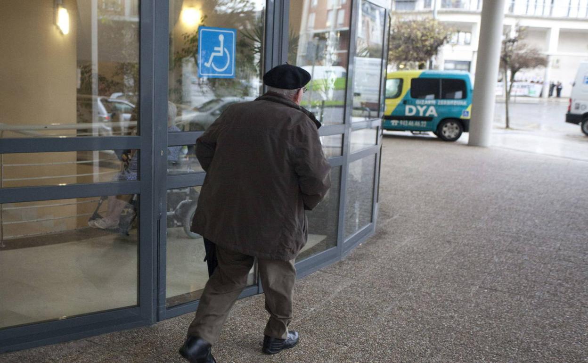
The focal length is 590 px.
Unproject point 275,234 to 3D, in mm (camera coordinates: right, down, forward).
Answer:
(-92, 268, 3029)

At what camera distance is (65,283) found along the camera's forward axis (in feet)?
11.7

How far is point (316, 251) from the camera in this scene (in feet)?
16.6

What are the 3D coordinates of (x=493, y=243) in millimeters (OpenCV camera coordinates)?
(2090, 645, 6238)

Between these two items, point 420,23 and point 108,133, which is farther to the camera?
point 420,23

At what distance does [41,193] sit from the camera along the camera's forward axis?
127 inches

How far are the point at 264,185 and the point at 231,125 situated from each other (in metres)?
0.35

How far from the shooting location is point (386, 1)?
6055 millimetres

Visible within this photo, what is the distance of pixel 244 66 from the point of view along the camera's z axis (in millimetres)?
4117

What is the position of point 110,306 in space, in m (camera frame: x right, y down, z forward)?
(-1.13, 0.77, 3.65)

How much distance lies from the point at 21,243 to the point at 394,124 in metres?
15.6

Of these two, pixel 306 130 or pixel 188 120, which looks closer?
pixel 306 130

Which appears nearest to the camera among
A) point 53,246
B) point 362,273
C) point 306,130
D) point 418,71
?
point 306,130

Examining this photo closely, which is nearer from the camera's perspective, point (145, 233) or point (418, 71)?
point (145, 233)

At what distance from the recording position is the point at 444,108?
17391mm

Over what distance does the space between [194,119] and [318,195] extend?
4.03ft

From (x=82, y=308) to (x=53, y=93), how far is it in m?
1.28

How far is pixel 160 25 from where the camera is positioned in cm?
349

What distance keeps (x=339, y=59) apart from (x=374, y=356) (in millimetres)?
2618

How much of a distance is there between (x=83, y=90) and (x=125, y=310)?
1.34 m

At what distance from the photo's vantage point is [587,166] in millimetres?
12766

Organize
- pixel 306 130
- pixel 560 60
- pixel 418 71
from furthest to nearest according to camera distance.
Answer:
pixel 560 60 > pixel 418 71 > pixel 306 130

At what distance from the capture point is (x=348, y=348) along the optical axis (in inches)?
140
